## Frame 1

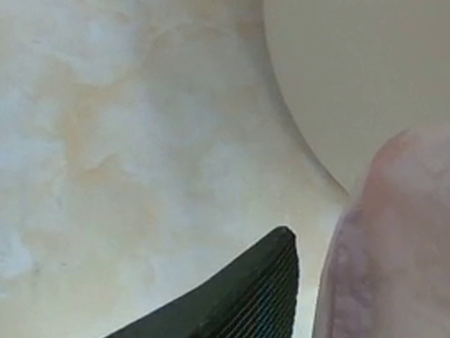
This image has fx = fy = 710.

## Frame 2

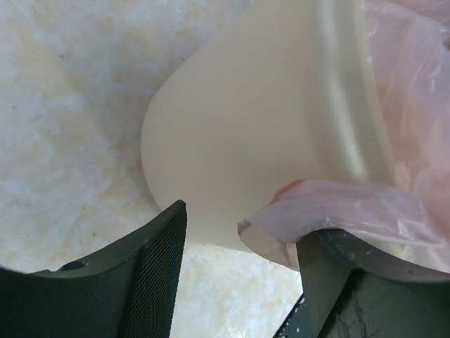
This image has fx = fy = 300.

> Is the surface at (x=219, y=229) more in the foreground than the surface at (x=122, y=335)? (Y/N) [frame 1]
N.
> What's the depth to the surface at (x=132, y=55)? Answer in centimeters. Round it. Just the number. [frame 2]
33
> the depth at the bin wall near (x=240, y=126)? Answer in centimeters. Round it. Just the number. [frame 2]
17
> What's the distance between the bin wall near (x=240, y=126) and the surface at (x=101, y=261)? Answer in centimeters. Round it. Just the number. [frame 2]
11
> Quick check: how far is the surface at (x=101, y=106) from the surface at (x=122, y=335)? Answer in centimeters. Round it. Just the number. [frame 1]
19
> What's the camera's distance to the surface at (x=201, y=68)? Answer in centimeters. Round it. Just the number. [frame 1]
30
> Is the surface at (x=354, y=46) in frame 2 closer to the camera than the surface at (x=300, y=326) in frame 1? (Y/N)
Y.
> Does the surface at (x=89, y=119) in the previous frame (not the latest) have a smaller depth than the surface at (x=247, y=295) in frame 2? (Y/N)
Y.
